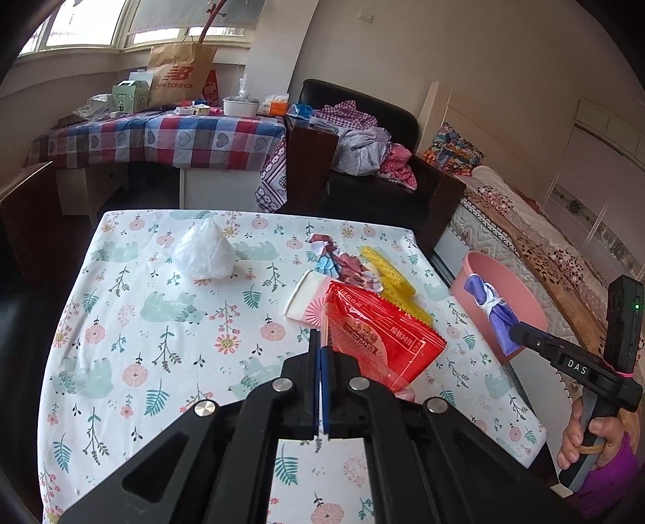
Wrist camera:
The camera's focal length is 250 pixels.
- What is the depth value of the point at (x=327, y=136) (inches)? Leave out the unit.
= 32.7
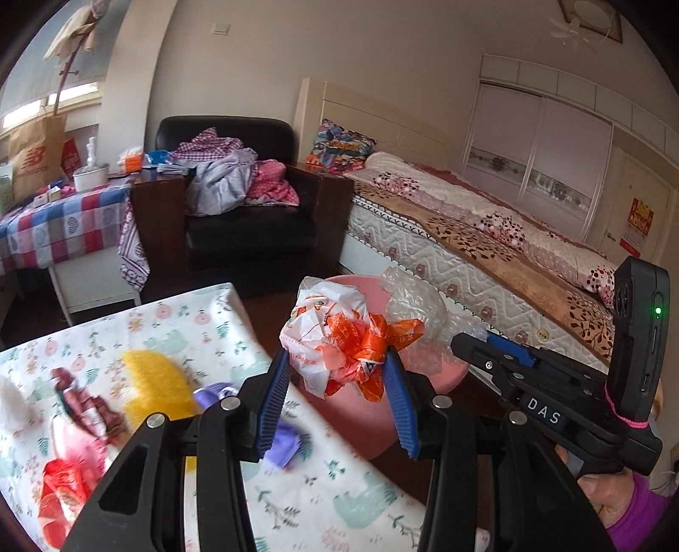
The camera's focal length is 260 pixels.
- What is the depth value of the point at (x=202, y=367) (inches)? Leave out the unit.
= 9.7
